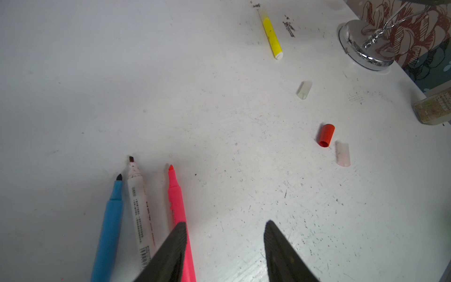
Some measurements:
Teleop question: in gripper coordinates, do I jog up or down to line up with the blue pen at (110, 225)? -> down
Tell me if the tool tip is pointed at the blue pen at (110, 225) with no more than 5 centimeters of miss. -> no
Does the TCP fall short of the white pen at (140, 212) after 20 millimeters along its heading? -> yes
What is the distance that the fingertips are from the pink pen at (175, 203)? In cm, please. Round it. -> 10
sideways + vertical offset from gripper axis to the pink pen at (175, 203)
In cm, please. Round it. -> 5 to the left and 5 down
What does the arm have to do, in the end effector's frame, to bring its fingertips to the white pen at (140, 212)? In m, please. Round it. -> 0.09 to the left, 0.05 down and 0.05 forward
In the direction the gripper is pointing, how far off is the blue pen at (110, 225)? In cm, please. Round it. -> 4
